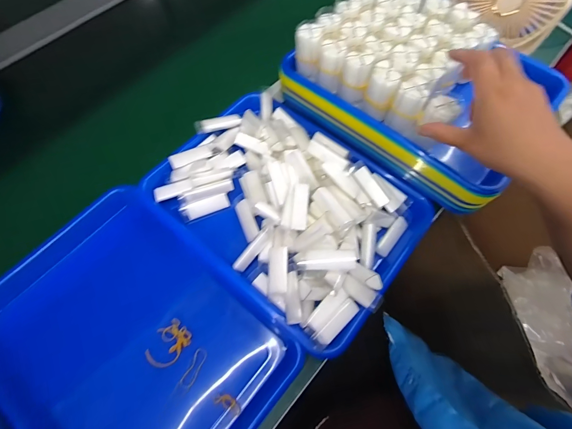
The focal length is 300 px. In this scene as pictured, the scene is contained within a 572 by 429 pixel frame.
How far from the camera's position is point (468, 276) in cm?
47.1

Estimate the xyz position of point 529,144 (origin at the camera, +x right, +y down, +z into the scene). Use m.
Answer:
(0.216, -0.063, 0.265)

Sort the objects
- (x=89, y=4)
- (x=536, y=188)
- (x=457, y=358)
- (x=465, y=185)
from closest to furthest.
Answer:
(x=536, y=188), (x=465, y=185), (x=457, y=358), (x=89, y=4)

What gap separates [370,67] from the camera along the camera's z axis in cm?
35.6

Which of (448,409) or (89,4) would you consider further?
(89,4)

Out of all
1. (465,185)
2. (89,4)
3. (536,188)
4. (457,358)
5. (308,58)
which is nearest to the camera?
(536,188)

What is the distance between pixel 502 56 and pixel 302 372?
0.38 metres

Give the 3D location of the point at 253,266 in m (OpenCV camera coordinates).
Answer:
(-0.041, 0.065, 0.373)

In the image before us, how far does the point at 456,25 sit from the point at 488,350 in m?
0.46

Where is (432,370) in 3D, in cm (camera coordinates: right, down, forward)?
(19.9, 21.2, 40.4)

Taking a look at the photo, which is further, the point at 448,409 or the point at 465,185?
the point at 465,185

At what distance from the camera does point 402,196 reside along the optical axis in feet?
1.30

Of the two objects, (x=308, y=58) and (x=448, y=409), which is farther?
(x=308, y=58)

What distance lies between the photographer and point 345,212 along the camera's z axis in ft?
1.13

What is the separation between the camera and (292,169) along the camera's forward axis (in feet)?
1.29

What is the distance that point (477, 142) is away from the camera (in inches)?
11.14

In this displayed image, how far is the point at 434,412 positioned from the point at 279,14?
1183 mm

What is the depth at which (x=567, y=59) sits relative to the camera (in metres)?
1.30

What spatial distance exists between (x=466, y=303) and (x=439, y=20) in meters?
0.41

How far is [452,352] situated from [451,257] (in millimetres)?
154

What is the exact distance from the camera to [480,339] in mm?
455

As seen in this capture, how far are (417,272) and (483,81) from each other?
358 millimetres

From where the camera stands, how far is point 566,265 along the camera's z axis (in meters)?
0.31
